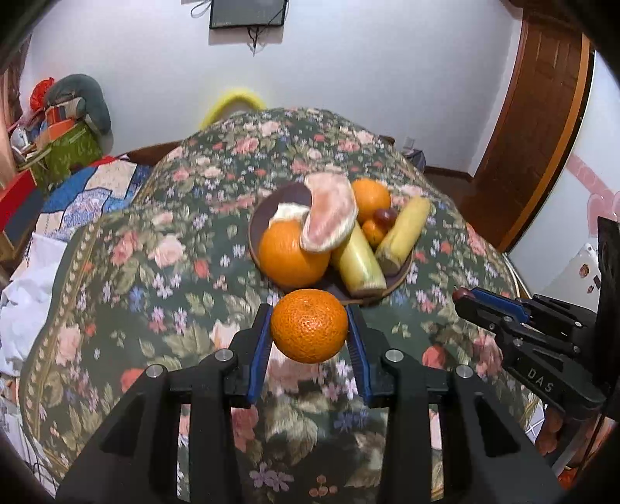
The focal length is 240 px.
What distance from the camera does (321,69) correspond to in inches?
43.52

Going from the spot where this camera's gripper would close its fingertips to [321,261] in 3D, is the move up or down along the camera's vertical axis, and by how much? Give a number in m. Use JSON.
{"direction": "up", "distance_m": 0.025}

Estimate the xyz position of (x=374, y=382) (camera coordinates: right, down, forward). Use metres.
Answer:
(0.021, 0.043, 0.067)

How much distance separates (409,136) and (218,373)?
1923 millimetres

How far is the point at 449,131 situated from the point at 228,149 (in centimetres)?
186.8

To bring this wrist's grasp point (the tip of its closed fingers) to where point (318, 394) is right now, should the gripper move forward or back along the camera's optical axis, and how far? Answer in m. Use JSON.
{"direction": "forward", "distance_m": 0.026}

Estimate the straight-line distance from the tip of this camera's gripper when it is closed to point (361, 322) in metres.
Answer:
0.038

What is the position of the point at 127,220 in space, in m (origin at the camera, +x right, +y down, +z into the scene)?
(-0.262, -0.043, 0.266)

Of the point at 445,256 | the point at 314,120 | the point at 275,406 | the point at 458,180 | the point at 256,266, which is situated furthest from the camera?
the point at 458,180

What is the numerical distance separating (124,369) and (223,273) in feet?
0.451

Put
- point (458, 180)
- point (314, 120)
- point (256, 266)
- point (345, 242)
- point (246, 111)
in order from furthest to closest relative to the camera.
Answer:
point (458, 180) > point (246, 111) > point (314, 120) > point (256, 266) > point (345, 242)

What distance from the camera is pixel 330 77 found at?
115.4 cm

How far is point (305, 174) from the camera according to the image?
45.6 cm

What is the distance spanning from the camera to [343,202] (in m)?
0.207

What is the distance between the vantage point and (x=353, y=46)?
3.313ft

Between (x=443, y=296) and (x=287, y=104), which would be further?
(x=287, y=104)

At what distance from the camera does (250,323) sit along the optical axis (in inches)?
7.78

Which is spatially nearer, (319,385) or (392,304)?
(319,385)

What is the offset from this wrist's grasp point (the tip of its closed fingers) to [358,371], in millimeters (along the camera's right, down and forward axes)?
(18, 11, -50)

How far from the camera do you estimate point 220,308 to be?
20.3 centimetres

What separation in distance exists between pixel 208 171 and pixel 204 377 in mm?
454

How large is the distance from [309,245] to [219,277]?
10.4cm

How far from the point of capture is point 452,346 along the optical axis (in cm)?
18.9

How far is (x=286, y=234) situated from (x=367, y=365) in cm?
14.3

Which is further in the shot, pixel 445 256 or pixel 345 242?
pixel 445 256

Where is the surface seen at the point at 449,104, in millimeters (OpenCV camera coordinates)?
(1083, -1132, 1366)

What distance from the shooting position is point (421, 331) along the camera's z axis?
0.203 meters
